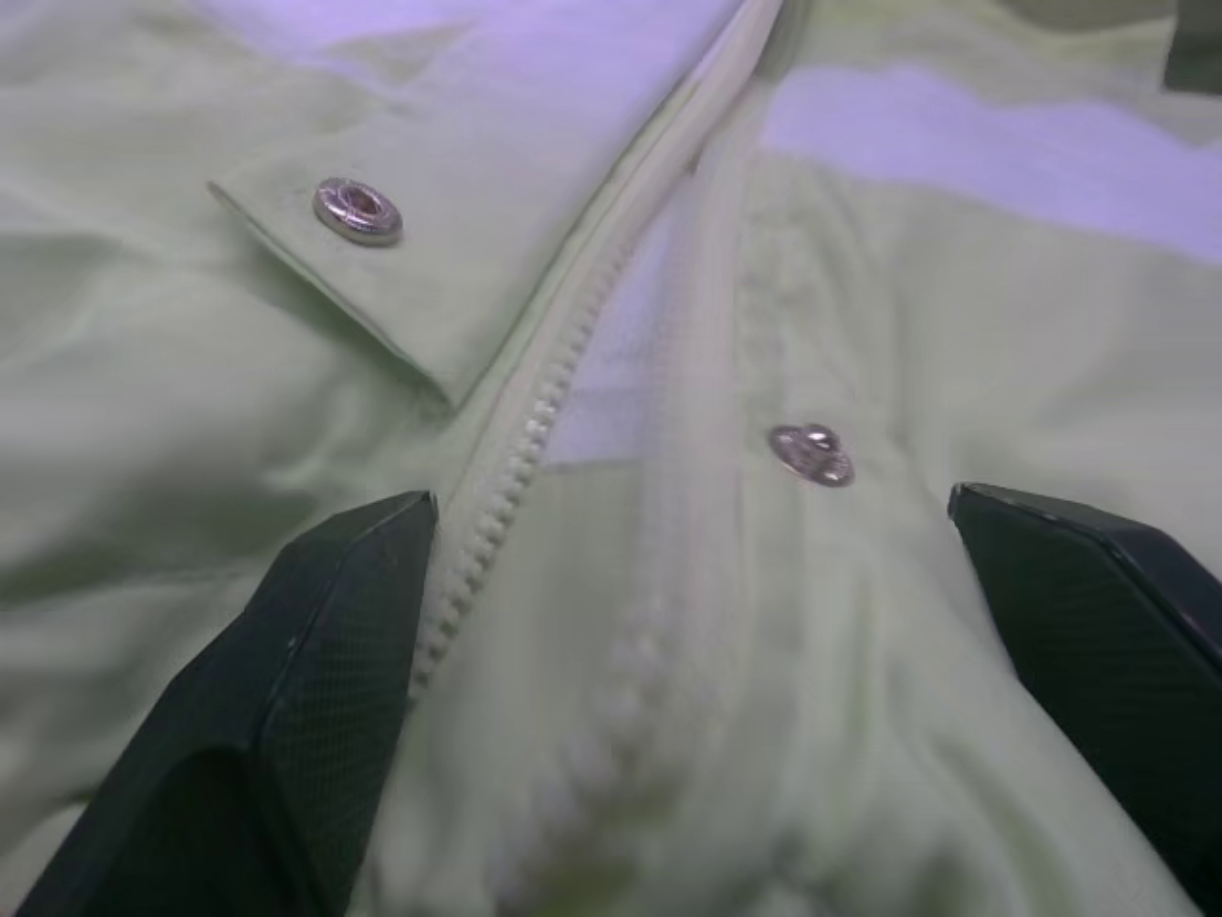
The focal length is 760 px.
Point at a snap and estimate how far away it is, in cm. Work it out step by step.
Location: (814, 453)
Opposite edges: (784, 424), (847, 486)
Size in the image = √((847 − 784)² + (486 − 424)²) = 88 px
Physical size ≈ 1.2 cm
Depth = focal length × physical size ÷ size in the image = 760 × 1.2 ÷ 88 = 10.4 cm
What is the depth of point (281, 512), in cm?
9.3
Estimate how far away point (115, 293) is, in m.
0.10
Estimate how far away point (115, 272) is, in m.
0.10
